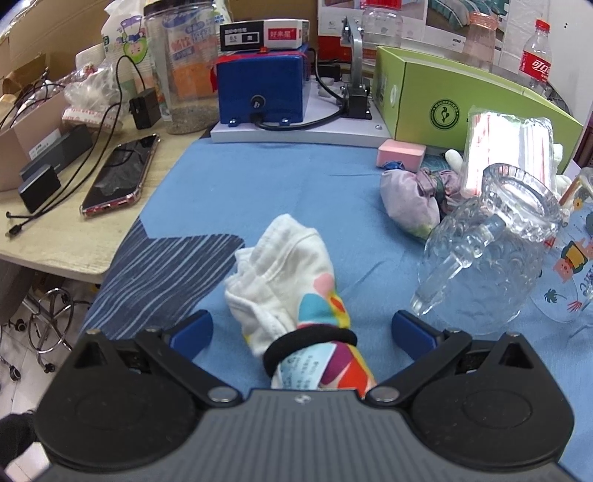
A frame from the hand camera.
**What is the depth separation between point (513, 244) and point (229, 227), the farther of the two?**
10.0 cm

**What is the depth separation between point (484, 375) and point (335, 104), the farther of the two?**
28.9 cm

**What is the depth separation between point (144, 296) and point (363, 251), the farther of the two?**
3.1 cm

**Please report the distance between the lens and point (144, 66).**
38.2 cm

**If you stretched a string from point (144, 66) straight to point (513, 244), how long would it be?**
60.5 cm

**how far is it point (335, 104) to point (484, 375)**
37.2 cm

